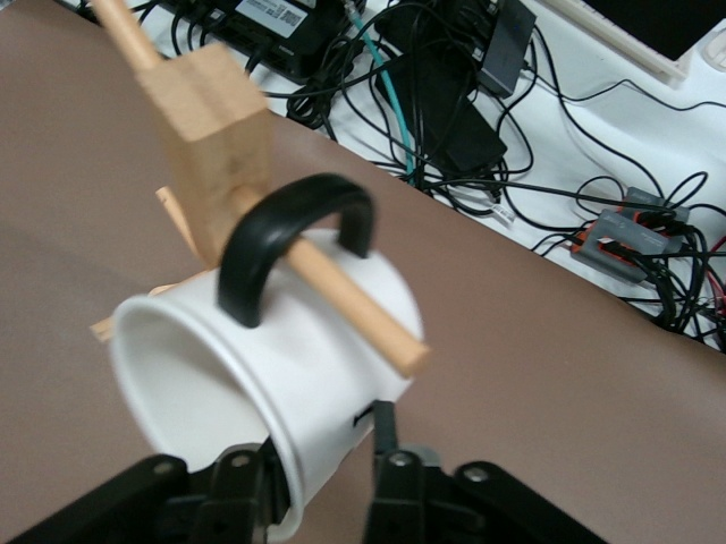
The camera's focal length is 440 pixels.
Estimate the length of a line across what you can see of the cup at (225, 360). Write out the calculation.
Real size ≈ 8.3 cm
Opposite edges: (142, 296), (345, 454)
Size in pixels = √((345 − 142)² + (454 − 296)²) = 257 px
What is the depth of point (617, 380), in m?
0.51
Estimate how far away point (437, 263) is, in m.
0.51
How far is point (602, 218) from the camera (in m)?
0.54
